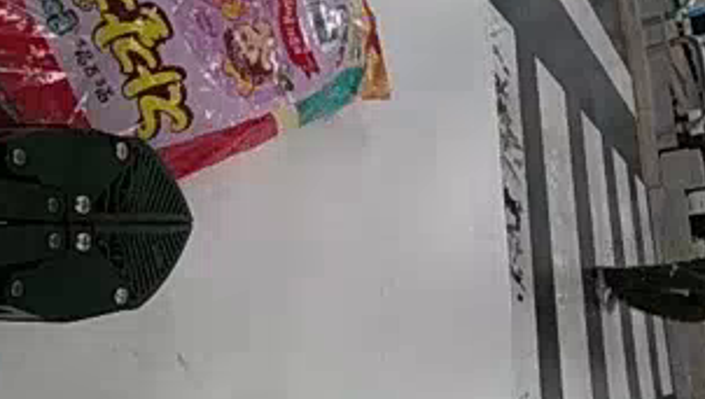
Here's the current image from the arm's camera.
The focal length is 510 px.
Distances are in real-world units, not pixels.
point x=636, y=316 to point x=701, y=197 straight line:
453cm
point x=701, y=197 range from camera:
775cm
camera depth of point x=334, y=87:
28cm
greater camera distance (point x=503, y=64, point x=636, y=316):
point x=636, y=316
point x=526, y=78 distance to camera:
308cm
